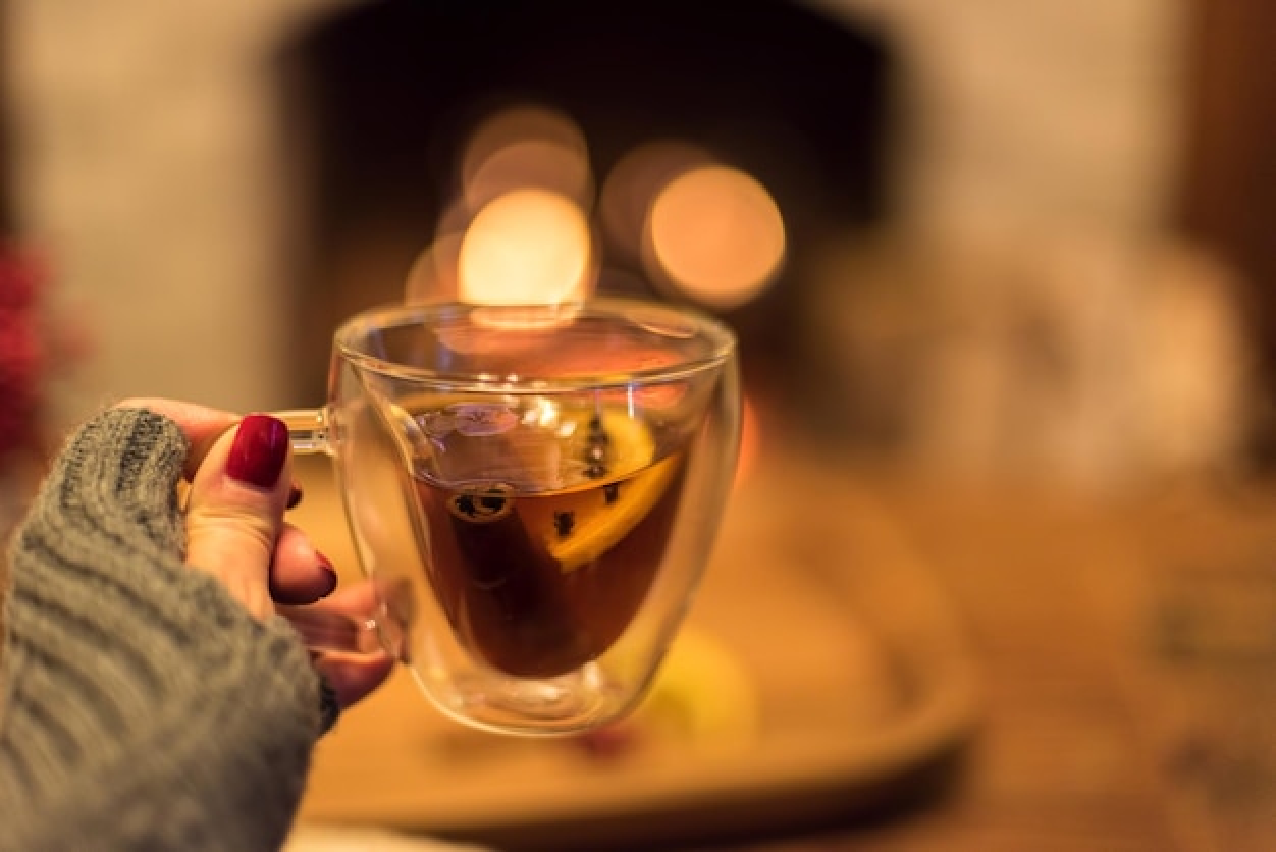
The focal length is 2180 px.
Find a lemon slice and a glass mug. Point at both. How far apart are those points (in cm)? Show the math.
Lemon slice: pixel (614, 494), depth: about 47.4 cm
Glass mug: pixel (528, 494), depth: about 46.4 cm
Gap across the image: about 1.8 cm
Depth gap = 47.4 - 46.4 = 1.0 cm
Straight-line distance = sqrt(gap across the image^2 + depth gap^2) = sqrt(1.8^2 + 1.0^2) = 2.1 cm
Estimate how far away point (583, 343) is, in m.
0.53
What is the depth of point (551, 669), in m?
0.49
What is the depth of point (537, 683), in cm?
49.8
